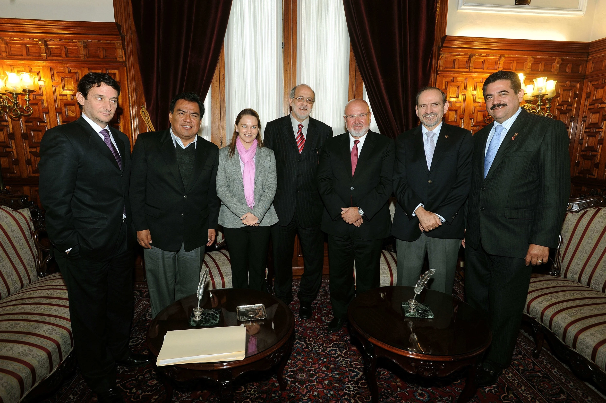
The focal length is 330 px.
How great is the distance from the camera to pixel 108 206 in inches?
80.2

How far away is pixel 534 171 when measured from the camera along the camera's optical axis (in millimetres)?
2123

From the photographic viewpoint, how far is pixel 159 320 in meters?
1.89

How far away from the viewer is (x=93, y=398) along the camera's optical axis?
211 centimetres

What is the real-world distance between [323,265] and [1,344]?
3004 mm

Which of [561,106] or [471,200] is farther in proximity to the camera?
[561,106]

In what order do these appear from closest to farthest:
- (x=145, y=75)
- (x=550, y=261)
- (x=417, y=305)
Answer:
(x=417, y=305)
(x=550, y=261)
(x=145, y=75)

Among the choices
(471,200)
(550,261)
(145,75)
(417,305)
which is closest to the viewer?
(417,305)

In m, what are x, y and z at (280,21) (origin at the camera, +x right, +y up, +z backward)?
(-0.26, 2.04, -3.74)

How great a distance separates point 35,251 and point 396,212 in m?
3.03

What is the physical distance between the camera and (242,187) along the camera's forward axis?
271cm

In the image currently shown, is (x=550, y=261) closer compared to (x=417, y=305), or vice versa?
(x=417, y=305)

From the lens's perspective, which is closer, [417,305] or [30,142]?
[417,305]

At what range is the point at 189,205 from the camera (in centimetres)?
246

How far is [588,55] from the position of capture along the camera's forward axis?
13.1ft

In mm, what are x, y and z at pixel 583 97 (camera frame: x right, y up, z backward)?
(3460, 1285, -4070)

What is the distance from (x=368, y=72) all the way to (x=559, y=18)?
8.03 ft

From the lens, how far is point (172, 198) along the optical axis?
241 cm

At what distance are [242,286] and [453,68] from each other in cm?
343

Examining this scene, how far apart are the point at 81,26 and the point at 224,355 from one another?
12.2 feet

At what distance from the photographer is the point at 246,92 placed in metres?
3.82

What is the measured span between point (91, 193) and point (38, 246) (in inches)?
53.6

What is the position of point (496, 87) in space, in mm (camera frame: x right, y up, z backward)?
(1287, 762, -2195)
